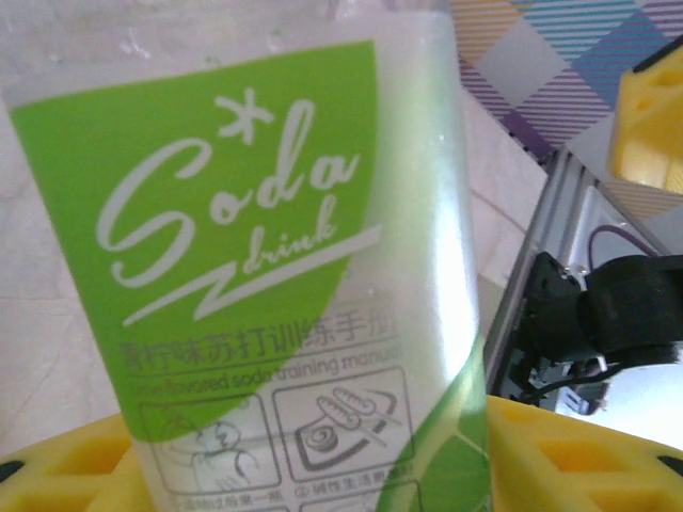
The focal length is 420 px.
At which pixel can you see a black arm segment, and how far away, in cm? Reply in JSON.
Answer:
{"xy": [608, 321], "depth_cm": 33.7}

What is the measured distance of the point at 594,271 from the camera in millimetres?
355

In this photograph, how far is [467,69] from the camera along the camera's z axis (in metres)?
0.601

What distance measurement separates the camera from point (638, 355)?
12.83 inches

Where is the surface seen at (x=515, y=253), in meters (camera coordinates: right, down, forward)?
(0.205, -0.005, 0.475)

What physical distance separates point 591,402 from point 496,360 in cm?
13.9

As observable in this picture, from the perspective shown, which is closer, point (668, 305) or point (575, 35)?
point (668, 305)

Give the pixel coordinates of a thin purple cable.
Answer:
[617, 229]

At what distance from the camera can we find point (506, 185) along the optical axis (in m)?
0.509

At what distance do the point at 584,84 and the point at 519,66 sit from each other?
0.086m

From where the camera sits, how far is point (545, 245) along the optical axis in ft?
1.654

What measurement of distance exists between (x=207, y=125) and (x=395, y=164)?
0.023 metres

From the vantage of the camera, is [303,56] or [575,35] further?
[575,35]

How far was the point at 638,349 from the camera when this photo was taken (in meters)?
0.326

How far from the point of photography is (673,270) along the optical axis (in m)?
0.321

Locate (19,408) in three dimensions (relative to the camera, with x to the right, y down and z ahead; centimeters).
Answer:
(-17.5, 8.4, 23.0)

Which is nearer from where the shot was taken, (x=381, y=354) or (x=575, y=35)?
(x=381, y=354)

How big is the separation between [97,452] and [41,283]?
23.2 cm

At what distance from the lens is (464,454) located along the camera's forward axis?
5.8 cm
